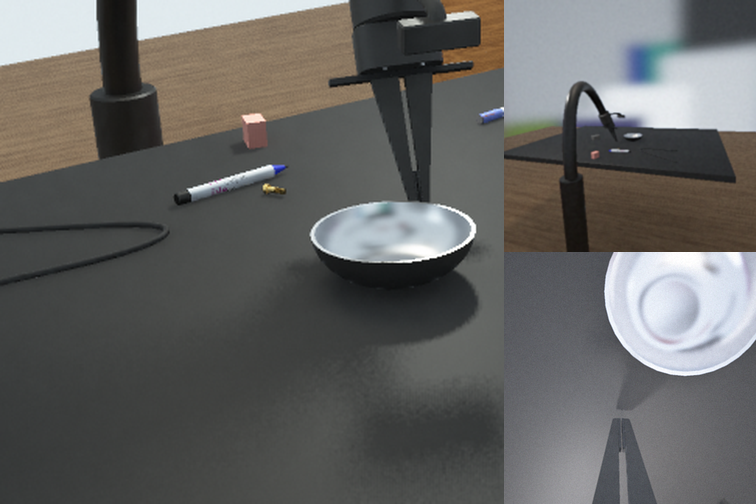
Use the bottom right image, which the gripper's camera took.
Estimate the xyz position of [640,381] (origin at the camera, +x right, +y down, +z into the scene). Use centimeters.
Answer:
(1.1, 0.4, 16.4)

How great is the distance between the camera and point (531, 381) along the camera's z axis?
0.153 meters

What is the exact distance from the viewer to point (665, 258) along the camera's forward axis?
14.7 centimetres

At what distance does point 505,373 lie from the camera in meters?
0.150

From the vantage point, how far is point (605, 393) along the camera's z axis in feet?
0.529

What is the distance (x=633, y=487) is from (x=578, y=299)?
16.7 cm

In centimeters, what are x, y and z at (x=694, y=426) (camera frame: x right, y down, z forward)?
(6.7, 5.1, 17.3)

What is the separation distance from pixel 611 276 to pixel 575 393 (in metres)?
0.111

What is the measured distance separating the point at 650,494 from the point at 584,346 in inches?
5.27

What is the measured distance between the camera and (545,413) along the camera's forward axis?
0.157m

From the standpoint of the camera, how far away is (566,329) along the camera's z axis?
6.00 inches

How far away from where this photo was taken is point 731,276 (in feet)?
0.482

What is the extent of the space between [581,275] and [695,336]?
0.128 meters

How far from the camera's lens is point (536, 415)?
0.513ft

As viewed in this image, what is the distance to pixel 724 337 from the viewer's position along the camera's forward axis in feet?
0.490

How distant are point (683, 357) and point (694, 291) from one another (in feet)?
0.215

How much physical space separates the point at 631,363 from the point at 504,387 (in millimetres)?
136

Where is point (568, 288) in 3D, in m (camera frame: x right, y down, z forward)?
(-0.061, -0.090, 0.150)
